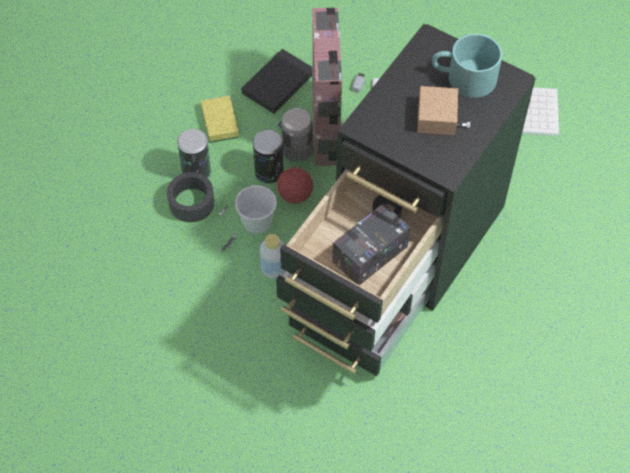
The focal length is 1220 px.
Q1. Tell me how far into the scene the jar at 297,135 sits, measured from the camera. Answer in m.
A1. About 2.69m from the camera.

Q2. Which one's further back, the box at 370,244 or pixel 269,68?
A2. Pixel 269,68 is farther.

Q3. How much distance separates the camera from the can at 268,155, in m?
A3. The can at 268,155 sits about 2.65m away.

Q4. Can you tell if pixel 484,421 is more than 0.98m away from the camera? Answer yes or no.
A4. Yes

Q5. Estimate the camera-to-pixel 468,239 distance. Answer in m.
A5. Somewhere near 2.53m.

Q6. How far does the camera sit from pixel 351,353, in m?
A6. Approximately 2.47m.

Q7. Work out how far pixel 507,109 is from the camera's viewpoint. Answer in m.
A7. 2.30m or so.

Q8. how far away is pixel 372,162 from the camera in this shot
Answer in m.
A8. Pixel 372,162 sits about 2.26m away.

